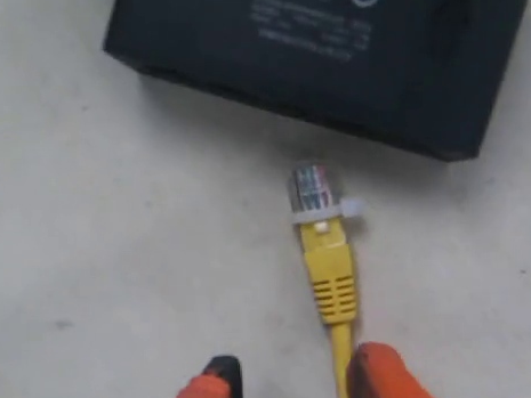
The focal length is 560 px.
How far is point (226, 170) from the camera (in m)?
0.139
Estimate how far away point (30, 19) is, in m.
0.139
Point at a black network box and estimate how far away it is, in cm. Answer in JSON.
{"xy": [401, 71], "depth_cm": 11.1}
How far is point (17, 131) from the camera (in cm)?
14.1
